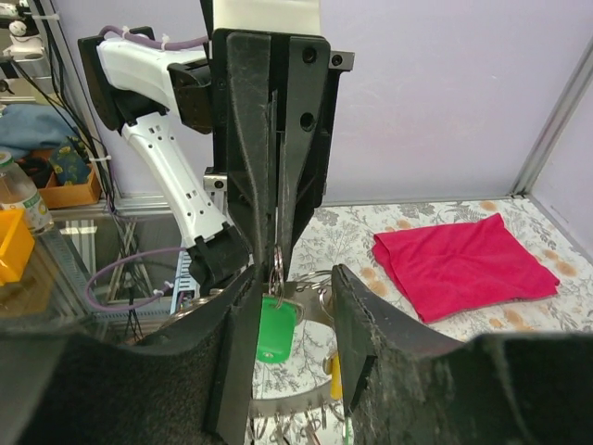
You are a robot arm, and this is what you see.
the green key distance (gripper tips): 3.7 cm
